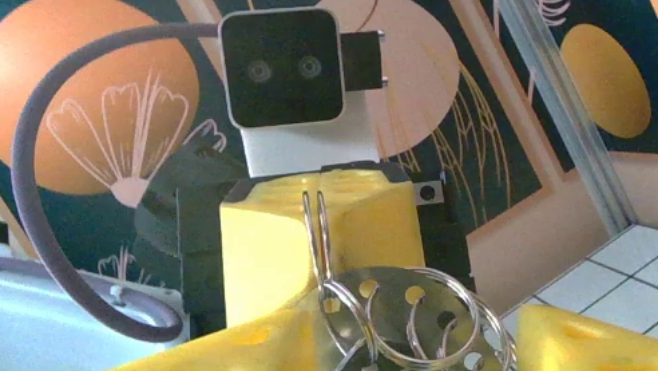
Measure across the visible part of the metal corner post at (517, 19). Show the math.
Actual size ≈ 5.0 cm
Endpoints: (506, 25), (537, 10)
Size in the image = √((537 - 506)² + (25 - 10)²) = 34 px
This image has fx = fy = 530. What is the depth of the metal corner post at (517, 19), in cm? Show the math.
Distance = focal length × actual size / size in the image = 530 × 5.0 / 34 = 77.9 cm
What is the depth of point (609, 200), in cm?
84.9
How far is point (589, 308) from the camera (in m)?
0.678
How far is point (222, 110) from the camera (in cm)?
72.5
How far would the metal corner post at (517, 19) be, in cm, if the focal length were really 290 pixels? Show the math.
Distance = focal length × actual size / size in the image = 290 × 5.0 / 34 = 42.6 cm
